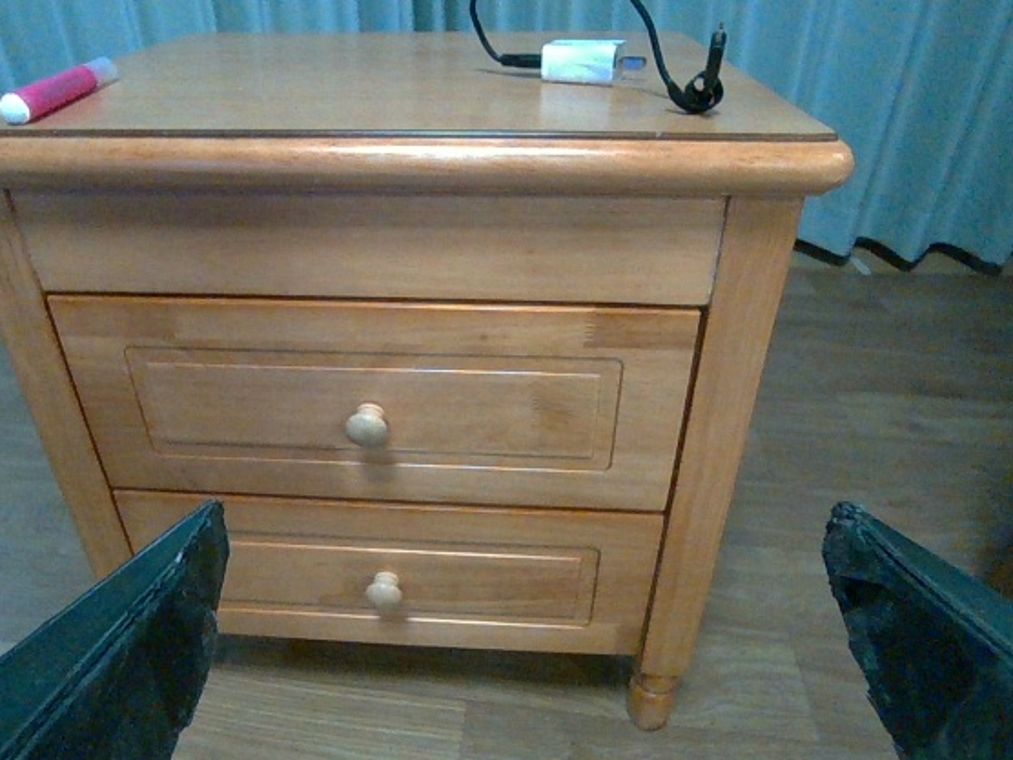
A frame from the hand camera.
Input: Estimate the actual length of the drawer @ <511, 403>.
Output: ~14.5 inches
